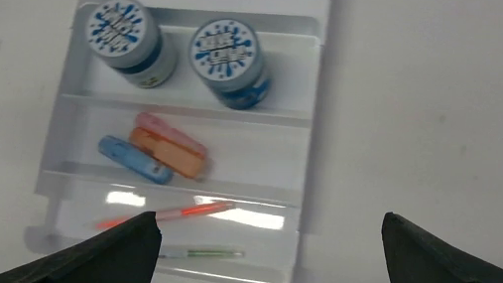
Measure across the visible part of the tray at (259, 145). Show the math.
Real size ≈ 26.4 cm
Edge pixels: (63, 76), (313, 116)
Size in pixels = sqrt((313 - 63)^2 + (116 - 76)^2) = 253 px
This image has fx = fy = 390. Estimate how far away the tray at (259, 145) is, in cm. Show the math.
Distance from the camera = focal length * real size / size in pixels = 390 * 26.4 / 253 = 40.7 cm
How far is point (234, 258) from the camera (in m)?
0.38
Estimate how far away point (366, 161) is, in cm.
38.3
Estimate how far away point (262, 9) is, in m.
0.42
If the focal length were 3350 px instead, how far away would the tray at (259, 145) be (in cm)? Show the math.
Distance from the camera = focal length * real size / size in pixels = 3350 * 26.4 / 253 = 349.6 cm
